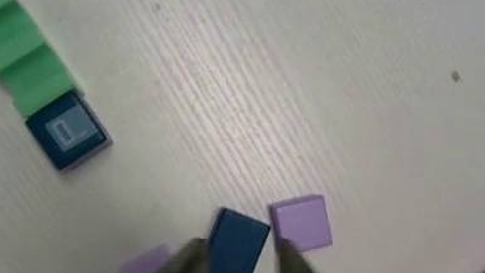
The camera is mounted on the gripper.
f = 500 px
Which way across the photo must the green ridged block @ (14, 51) be dragged so that it reaches the purple cube @ (300, 219)? Answer right or left.
Answer: right
Moving the dark blue block @ (238, 239) toward the green ridged block @ (14, 51): is that a move to the left or to the right in this view?
Answer: left
Would the gripper's fingertips be past the green ridged block @ (14, 51) after a 9.7 cm push forward? True or false?
Answer: false
In the image, does the green ridged block @ (14, 51) appear up or down from the dark blue block @ (238, 239)?
Answer: up
